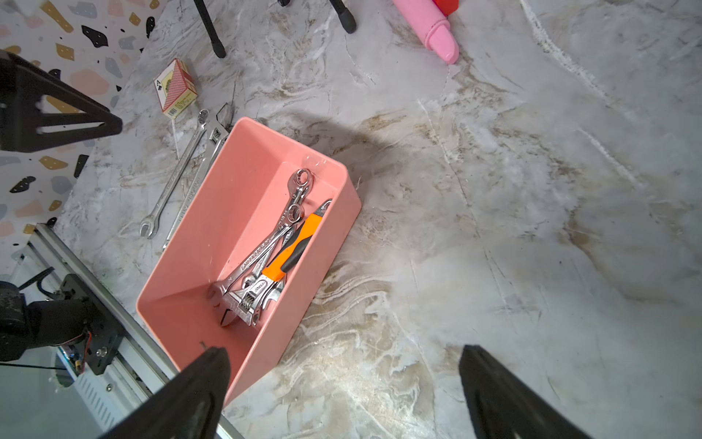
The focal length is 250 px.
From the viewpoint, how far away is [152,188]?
1.441ft

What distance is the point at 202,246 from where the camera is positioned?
302 mm

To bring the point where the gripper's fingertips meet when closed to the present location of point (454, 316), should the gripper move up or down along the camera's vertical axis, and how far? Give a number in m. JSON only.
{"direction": "down", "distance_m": 0.038}

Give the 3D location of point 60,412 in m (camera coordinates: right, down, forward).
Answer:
(-0.457, 0.289, 0.393)

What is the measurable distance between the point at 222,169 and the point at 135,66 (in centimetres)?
50.4

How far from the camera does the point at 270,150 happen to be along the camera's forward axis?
1.036 feet

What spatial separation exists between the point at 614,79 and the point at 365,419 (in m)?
0.390

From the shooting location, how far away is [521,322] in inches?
8.62

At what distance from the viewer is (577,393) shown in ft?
0.646

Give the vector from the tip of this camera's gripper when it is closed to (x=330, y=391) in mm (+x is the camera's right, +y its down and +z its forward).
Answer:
(-17, 121, 166)

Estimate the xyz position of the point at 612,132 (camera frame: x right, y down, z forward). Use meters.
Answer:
(0.245, -0.074, 0.226)

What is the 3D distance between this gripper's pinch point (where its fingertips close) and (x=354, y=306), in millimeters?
182

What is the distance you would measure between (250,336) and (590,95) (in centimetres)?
43.5

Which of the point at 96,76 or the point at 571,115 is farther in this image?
the point at 96,76

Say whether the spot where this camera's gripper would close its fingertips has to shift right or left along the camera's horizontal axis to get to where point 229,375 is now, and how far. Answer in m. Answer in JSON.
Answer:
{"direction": "left", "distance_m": 0.047}

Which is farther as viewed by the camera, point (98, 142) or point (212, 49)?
point (98, 142)

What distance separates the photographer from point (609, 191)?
8.56 inches

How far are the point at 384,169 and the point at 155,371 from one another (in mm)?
412

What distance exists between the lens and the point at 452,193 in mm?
262

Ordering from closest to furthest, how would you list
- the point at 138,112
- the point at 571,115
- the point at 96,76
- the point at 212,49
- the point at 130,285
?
1. the point at 571,115
2. the point at 130,285
3. the point at 212,49
4. the point at 138,112
5. the point at 96,76

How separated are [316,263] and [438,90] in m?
0.236

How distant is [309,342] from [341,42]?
14.97 inches

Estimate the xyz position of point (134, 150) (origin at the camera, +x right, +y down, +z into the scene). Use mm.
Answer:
(-415, -124, 483)

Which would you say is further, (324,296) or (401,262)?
(324,296)

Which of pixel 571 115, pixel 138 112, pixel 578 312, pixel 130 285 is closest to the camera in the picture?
pixel 578 312

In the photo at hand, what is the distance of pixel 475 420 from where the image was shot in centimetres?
8.9

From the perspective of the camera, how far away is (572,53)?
25.1 cm
